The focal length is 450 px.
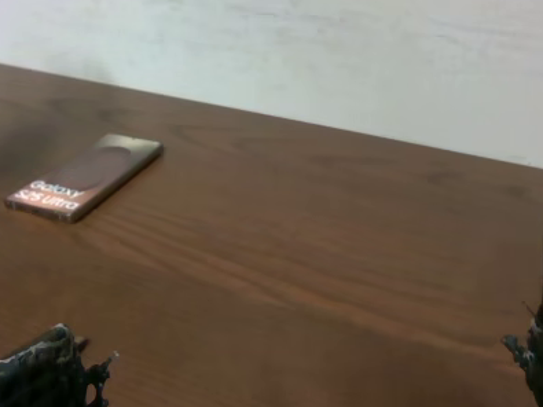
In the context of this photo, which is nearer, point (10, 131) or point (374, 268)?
point (374, 268)

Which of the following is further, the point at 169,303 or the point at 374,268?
the point at 374,268

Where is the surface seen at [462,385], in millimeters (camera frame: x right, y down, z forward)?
(123, 117, 281)

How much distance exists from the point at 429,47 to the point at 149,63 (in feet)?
1.33

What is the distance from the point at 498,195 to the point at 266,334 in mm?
326

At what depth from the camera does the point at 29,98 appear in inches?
25.82

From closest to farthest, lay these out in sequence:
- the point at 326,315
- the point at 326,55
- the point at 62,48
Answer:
the point at 326,315, the point at 326,55, the point at 62,48

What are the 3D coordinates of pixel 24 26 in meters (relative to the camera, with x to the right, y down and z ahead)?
(-0.399, -0.286, 0.727)

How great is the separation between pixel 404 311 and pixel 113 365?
0.678 feet

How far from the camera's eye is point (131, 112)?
631mm

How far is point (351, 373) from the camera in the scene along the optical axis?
0.940 feet

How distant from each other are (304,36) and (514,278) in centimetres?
38.3

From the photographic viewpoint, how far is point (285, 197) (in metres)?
0.46

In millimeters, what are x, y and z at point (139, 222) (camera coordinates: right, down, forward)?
(-120, 17, 414)

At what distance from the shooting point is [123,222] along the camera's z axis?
0.41 m

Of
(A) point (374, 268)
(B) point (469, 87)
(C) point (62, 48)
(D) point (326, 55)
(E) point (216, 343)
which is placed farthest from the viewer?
(C) point (62, 48)

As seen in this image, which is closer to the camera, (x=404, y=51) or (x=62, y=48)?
(x=404, y=51)

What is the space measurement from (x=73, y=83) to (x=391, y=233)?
1.854 feet

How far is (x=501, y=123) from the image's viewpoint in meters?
0.54

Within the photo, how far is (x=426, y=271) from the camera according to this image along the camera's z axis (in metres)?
0.37

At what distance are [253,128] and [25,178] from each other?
279 millimetres

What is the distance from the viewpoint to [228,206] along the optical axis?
444 millimetres

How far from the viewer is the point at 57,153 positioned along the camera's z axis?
0.52m
